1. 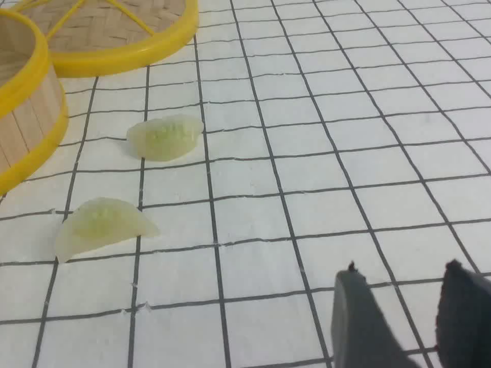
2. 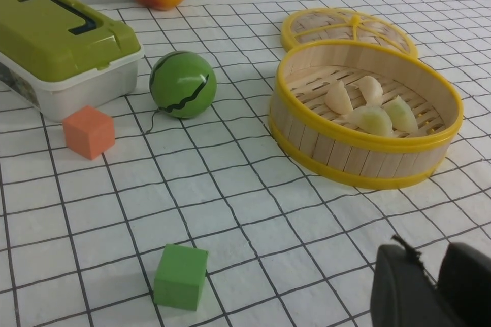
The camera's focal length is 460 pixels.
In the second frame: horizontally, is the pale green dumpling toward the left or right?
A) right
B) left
A) right
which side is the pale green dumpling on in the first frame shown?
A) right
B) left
B) left
